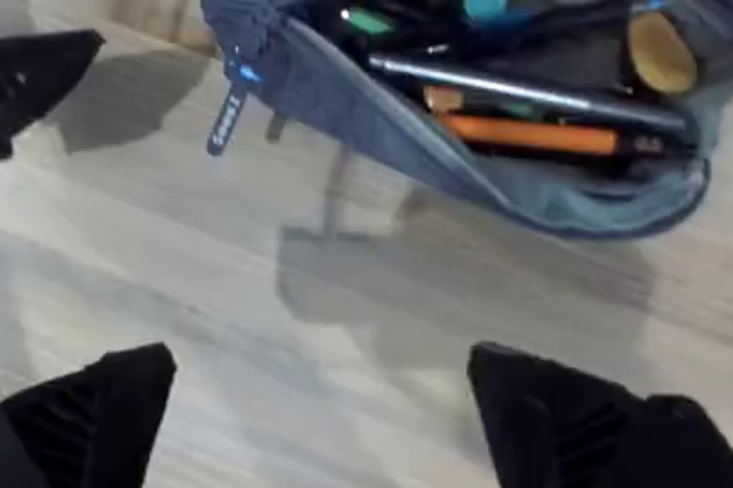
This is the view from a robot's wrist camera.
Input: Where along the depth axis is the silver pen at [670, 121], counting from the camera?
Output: roughly 0.278 m
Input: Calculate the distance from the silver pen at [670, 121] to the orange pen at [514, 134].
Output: roughly 0.064 m
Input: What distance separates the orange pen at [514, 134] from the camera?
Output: roughly 0.291 m
